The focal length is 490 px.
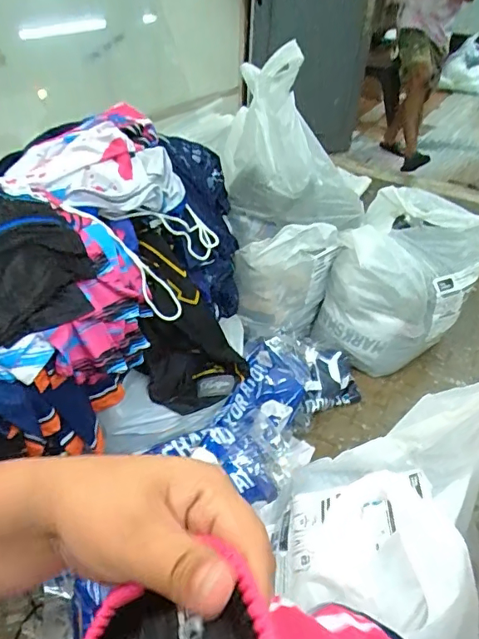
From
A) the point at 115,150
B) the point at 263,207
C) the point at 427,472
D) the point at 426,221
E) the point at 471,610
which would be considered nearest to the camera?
the point at 471,610

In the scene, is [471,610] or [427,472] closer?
[471,610]

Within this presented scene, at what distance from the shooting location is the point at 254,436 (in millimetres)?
1071

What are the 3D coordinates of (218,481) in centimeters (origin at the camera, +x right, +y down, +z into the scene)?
(-0.9, 6.8, 20.2)

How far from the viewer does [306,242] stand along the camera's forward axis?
4.105 feet

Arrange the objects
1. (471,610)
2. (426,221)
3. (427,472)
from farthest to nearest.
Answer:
(426,221) > (427,472) > (471,610)

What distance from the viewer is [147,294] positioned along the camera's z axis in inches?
40.01

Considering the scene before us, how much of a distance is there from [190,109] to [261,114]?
1.295 m

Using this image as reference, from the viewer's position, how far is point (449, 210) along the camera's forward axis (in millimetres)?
1382

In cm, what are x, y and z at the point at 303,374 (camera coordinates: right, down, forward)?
(16.4, 14.2, 124.6)

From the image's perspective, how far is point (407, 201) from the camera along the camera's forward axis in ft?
4.622

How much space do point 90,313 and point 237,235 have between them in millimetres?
631

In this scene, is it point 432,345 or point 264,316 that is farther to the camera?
point 432,345

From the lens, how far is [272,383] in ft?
3.983

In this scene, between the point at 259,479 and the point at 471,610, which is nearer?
the point at 471,610

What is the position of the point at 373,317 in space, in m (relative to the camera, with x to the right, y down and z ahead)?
(0.370, -0.005, 1.335)

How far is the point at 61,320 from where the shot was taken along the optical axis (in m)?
0.746

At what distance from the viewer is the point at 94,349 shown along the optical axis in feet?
2.588

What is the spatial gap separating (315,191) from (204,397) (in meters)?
0.579

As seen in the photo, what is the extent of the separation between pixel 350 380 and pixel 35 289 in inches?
36.16

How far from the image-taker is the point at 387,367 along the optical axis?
1379 millimetres

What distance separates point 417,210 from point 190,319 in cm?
76.7

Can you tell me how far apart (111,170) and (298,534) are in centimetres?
75.1
